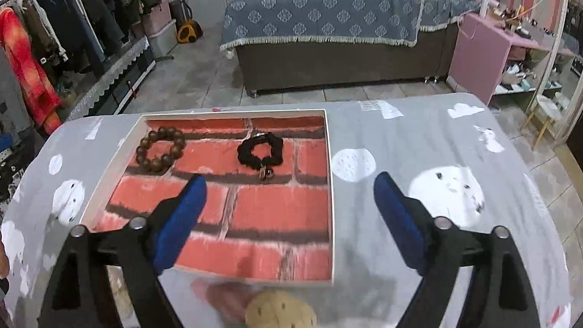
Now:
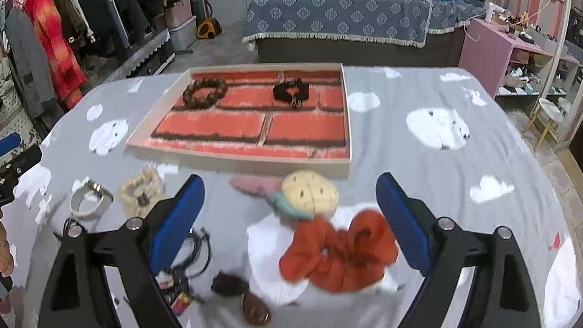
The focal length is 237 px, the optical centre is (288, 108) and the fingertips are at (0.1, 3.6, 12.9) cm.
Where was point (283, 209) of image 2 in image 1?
out of view
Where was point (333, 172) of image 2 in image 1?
[310, 288]
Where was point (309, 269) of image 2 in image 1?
out of view
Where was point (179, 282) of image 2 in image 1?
out of view
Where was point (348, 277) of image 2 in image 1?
out of view
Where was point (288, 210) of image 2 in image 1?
out of view
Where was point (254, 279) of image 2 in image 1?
out of view
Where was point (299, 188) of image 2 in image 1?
[265, 324]
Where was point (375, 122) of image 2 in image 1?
[368, 200]
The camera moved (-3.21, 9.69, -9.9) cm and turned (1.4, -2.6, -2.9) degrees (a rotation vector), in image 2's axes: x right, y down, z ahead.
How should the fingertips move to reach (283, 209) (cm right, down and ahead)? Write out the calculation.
Same point in image 1: out of view, so can't triangulate
Depth ≈ 21.7 cm
Right of the camera ≈ -0.5 cm
Down from the camera ≈ 9.8 cm
From the fingertips = (right, down, depth) - fingertips = (-0.5, 9.8, 21.7) - (0.1, 3.6, 12.9) = (-0.6, 6.2, 8.8) cm
Between the fingers? no
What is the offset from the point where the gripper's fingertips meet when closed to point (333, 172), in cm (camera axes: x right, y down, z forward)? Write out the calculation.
Same point in image 1: (310, 288)
Lens distortion: too large to triangulate
Depth ≈ 26.5 cm
Right of the camera ≈ 5.2 cm
Down from the camera ≈ 7.3 cm
From the fingertips = (right, down, depth) - fingertips = (5.2, 7.3, 26.5) - (0.1, 3.6, 12.9) = (5.1, 3.7, 13.6) cm
Between the fingers? no
